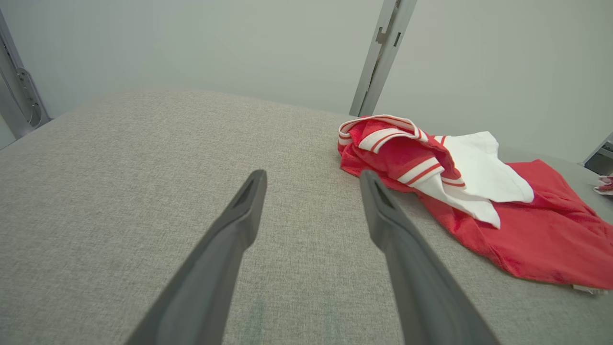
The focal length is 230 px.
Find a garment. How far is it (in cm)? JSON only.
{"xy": [386, 146], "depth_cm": 23.7}
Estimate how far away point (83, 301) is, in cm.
13.8
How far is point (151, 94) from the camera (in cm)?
37.2
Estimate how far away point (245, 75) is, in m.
0.671
